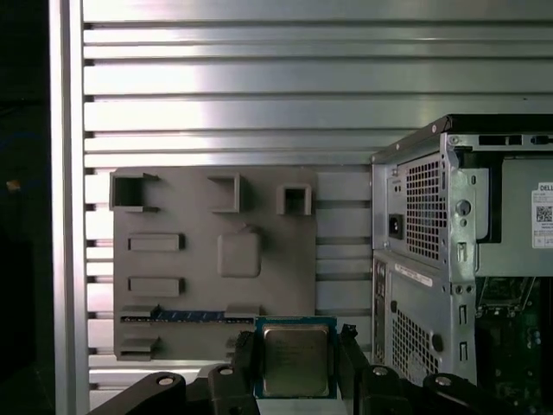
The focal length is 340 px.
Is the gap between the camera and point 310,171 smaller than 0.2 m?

no

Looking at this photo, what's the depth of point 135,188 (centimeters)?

roughly 36.8 cm

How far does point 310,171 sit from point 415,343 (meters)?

roughly 0.196 m

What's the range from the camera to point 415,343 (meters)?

roughly 0.258 m

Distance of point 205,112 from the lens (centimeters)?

roughly 37.6 cm

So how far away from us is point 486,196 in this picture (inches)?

roughly 8.1 in

